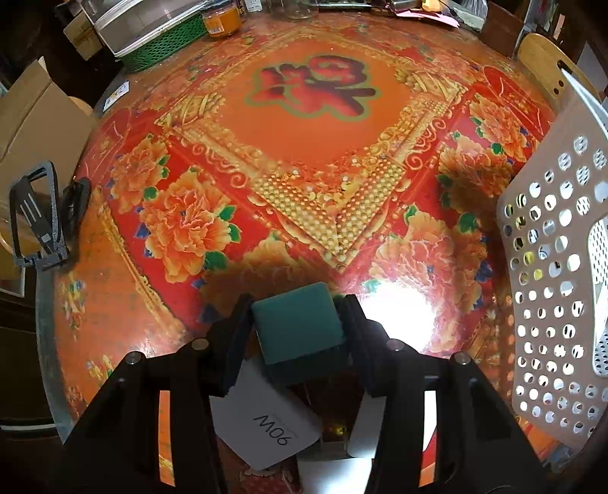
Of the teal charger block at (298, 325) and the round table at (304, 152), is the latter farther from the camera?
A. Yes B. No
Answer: A
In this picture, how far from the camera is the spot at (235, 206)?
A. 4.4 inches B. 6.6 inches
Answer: B
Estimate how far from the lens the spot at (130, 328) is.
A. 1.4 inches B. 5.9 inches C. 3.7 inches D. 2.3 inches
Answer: B
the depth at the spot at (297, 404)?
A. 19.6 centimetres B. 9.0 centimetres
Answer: B
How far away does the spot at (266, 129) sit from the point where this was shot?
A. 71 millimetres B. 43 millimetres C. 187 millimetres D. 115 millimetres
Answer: C
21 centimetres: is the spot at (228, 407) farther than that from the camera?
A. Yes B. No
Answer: B
